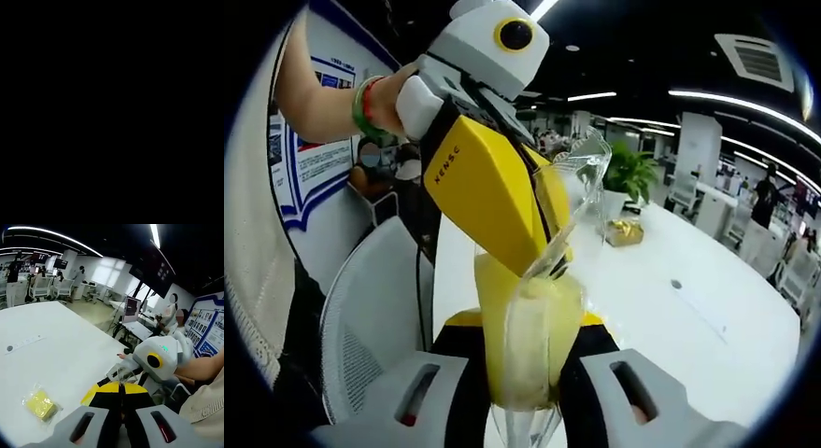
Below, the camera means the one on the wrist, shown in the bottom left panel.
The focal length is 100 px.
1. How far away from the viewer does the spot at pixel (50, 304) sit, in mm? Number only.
900
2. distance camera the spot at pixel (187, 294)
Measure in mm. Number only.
3169
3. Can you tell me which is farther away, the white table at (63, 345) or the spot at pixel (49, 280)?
spot at pixel (49, 280)
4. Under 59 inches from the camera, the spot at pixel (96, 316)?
No.
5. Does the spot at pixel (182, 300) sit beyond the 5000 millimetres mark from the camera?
No.
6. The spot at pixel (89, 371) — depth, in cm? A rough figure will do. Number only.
45
